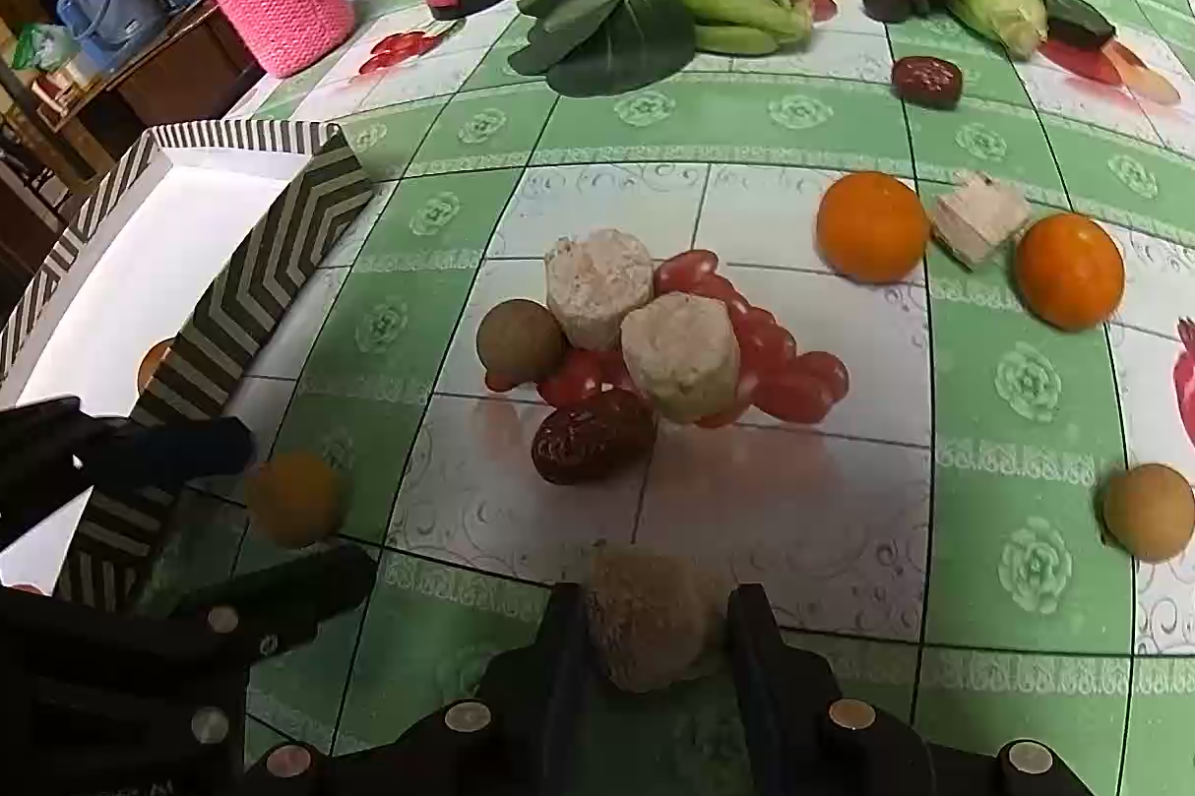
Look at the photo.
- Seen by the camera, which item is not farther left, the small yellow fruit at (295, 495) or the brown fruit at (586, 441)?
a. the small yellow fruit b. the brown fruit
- b
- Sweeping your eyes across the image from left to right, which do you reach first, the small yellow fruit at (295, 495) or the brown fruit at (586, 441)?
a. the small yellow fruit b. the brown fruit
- a
